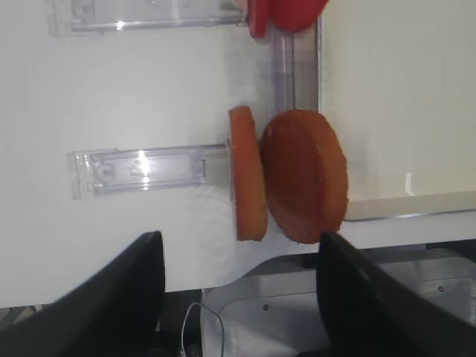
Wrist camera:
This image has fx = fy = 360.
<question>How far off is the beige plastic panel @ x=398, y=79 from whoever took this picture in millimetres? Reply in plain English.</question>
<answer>Looking through the camera, the beige plastic panel @ x=398, y=79 is about 308 mm away.</answer>
